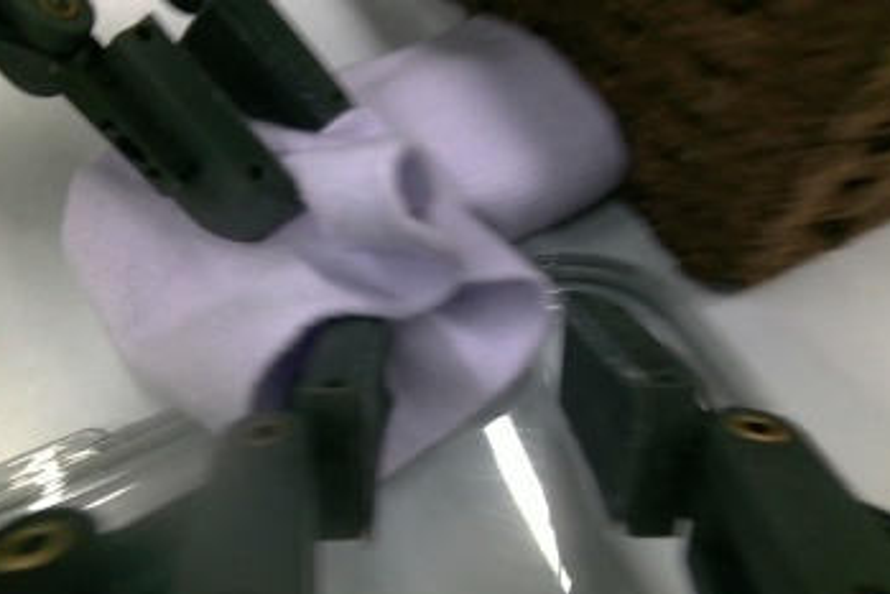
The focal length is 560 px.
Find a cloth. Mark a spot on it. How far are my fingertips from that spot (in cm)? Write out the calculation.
Where the fingertips would meet: at (469, 337), depth ≈ 11.2 cm
Cloth: at (205, 281), depth ≈ 10.8 cm
Ahead = object depth − fingertip depth = 10.8 − 11.2 = -0.4 cm
Right of the fingertips ≈ -5.2 cm
Down from the fingertips ≈ -1.1 cm
Total distance = √(ahead² + right² + down²) = √((-0.4)² + (-5.2)² + (-1.1)²) = 5.3 cm
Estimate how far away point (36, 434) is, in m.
0.123
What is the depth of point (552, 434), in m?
0.112
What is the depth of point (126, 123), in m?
0.094
